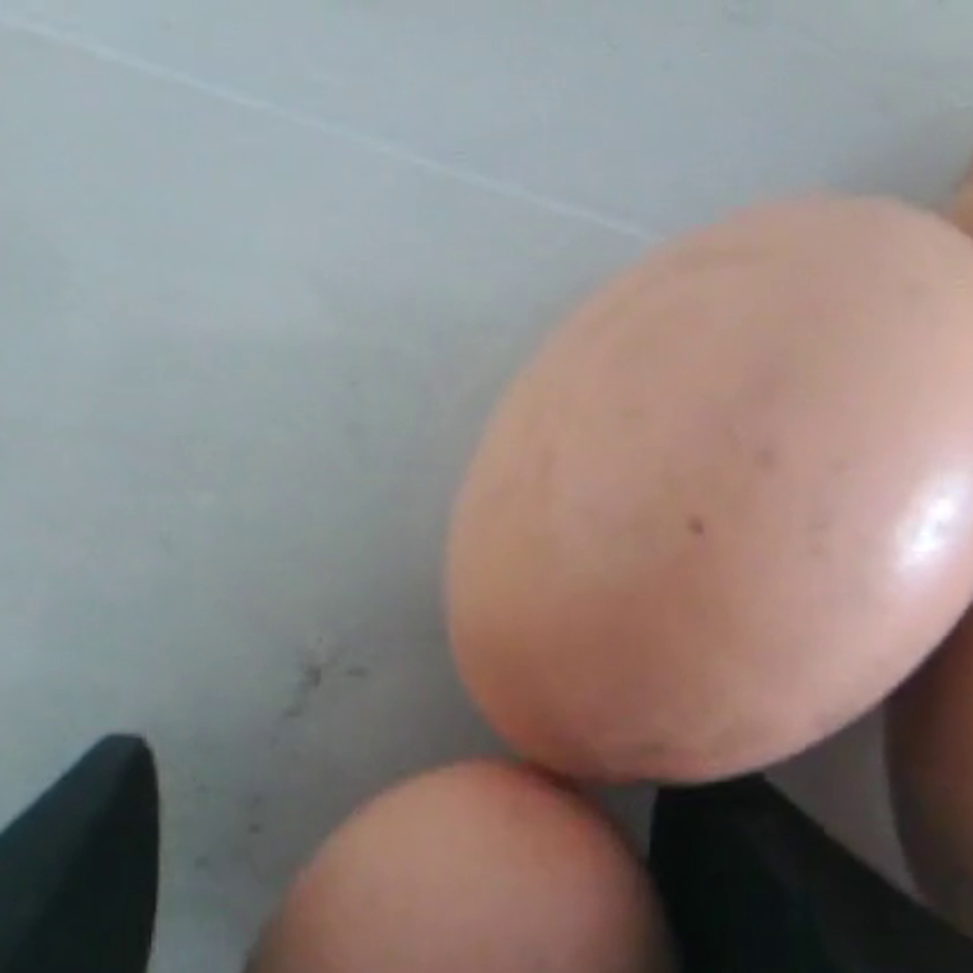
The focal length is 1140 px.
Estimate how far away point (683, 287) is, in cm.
9.3
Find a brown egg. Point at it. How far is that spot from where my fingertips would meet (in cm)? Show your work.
Where the fingertips would meet: at (406, 815), depth ≈ 12.0 cm
Brown egg: at (739, 499), depth ≈ 8.5 cm
Forward = object depth - fingertip depth = 8.5 - 12.0 = -3.5 cm
Right of the fingertips ≈ 2.5 cm
Down from the fingertips ≈ -3.3 cm
Distance = √(forward² + right² + down²) = √((-3.5)² + 2.5² + (-3.3)²) = 5.4 cm
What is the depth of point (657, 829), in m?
0.116
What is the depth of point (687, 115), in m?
0.130
